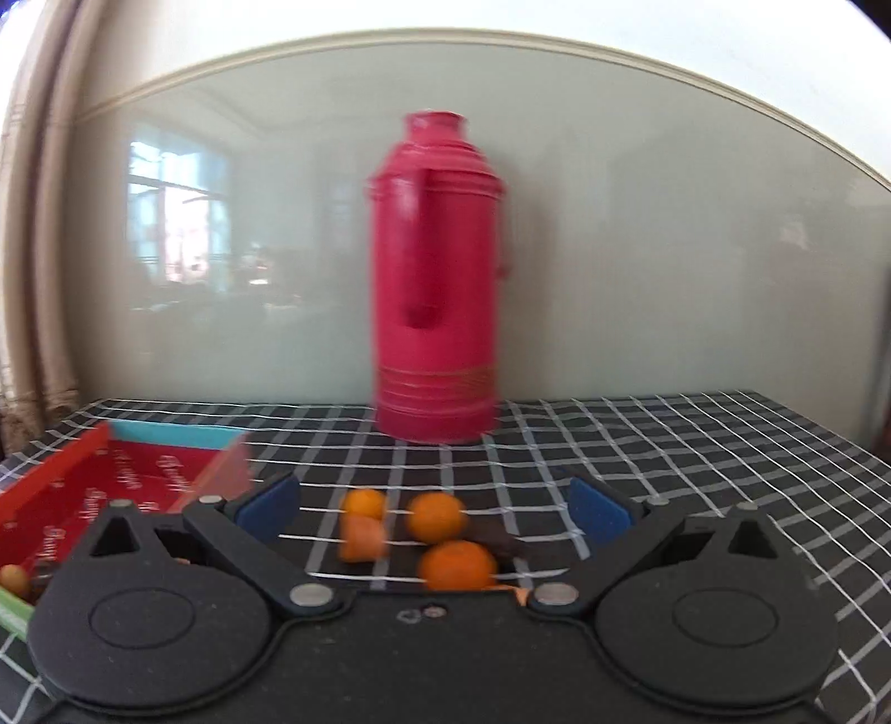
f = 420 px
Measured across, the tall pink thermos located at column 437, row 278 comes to 13.3 cm.
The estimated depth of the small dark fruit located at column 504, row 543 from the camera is 23.6 cm.
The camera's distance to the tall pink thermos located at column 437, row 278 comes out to 38.6 cm.
